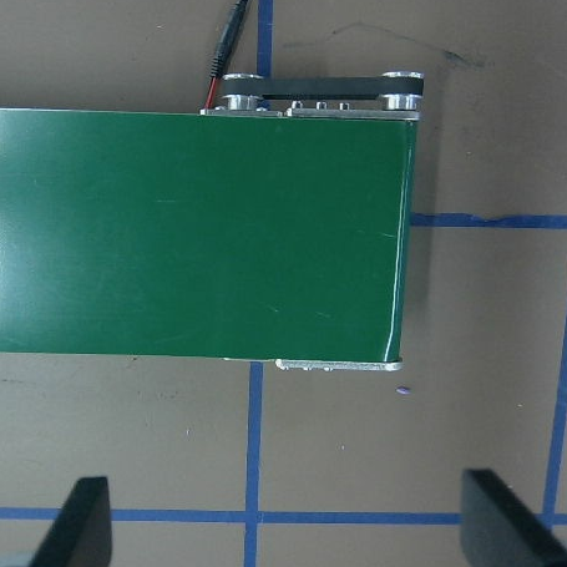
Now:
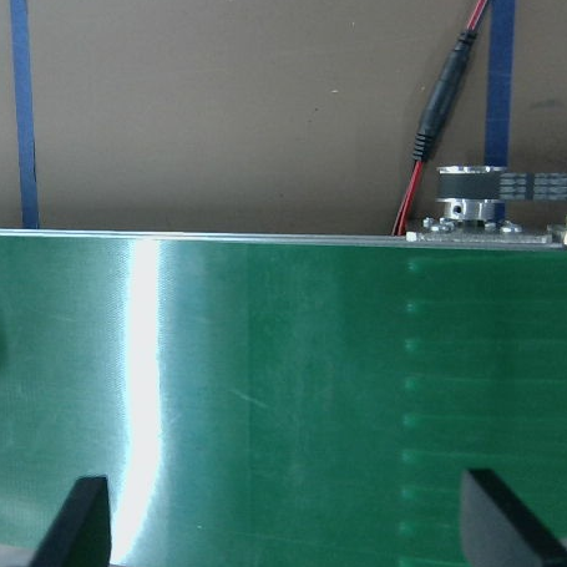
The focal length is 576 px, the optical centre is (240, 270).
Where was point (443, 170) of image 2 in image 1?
[226, 77]
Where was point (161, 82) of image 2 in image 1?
[31, 10]
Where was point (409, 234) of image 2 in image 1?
[201, 111]
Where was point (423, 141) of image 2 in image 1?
[217, 63]
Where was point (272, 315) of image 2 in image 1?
[114, 164]
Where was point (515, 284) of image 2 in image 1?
[262, 141]
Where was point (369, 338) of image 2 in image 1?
[178, 177]
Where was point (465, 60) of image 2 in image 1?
[242, 11]
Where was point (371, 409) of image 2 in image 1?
[180, 225]
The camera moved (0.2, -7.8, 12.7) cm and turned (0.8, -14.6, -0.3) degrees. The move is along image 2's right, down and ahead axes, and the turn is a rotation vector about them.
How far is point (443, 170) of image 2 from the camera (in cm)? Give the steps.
Same point in image 1: (226, 77)
Lens distortion: small
Corrected for the turn = (226, 77) rotated by (-0.8, 14.6, 0.3) degrees = (376, 81)
Shift in y = 81 - 170 = -89 px
Pixels from centre = 81 - 270 = -189 px
Depth = (focal length * move down - pixels from centre * move ahead) / shift = (576 * (-7.8) - (-189) * 12.7) / (-89) = (-4492.8 - (-2400.3)) / (-89) = -2092.5 / (-89) = 23.5 cm
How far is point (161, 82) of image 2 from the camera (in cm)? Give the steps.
Same point in image 1: (31, 10)
Lens distortion: small
Corrected for the turn = (31, 10) rotated by (-0.8, 14.6, 0.3) degrees = (188, 33)
Shift in y = 33 - 82 = -49 px
Pixels from centre = 33 - 270 = -237 px
Depth = (focal length * move down - pixels from centre * move ahead) / shift = (576 * (-7.8) - (-237) * 12.7) / (-49) = (-4492.8 - (-3009.9)) / (-49) = -1482.9 / (-49) = 30.3 cm
